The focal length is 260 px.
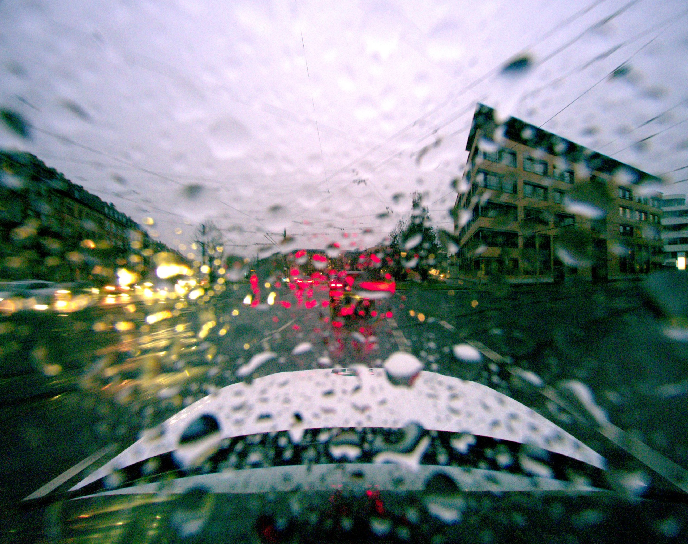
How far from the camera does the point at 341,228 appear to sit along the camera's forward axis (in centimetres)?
2343

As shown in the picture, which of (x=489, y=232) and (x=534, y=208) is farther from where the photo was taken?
(x=534, y=208)

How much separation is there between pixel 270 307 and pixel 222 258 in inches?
378

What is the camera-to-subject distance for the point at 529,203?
35.0m

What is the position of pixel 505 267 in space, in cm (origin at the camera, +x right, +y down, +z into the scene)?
(1830, -38, 3014)

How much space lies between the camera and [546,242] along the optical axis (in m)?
37.4

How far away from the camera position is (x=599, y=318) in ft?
26.4

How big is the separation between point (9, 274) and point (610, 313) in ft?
175

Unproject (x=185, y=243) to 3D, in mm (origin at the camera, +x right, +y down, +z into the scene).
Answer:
(-16620, -2683, 26200)

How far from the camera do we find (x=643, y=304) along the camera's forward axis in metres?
11.2

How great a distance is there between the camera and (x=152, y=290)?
33.1m

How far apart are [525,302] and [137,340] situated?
14.6 metres

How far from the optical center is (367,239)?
968cm

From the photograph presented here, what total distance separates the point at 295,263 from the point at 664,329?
32959 millimetres

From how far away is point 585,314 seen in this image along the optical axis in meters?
8.55

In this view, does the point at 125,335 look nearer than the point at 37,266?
Yes

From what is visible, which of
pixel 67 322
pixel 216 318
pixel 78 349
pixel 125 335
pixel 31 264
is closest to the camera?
pixel 78 349

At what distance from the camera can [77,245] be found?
85.5ft

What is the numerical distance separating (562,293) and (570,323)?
11769 millimetres

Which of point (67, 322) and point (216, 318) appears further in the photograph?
point (216, 318)

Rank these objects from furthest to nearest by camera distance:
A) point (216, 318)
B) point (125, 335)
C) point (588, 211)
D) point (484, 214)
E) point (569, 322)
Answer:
point (588, 211) > point (484, 214) > point (216, 318) > point (569, 322) > point (125, 335)

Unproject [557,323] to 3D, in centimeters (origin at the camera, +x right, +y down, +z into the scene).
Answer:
(584, 147, 722)

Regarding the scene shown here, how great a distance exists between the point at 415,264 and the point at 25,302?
3728 centimetres
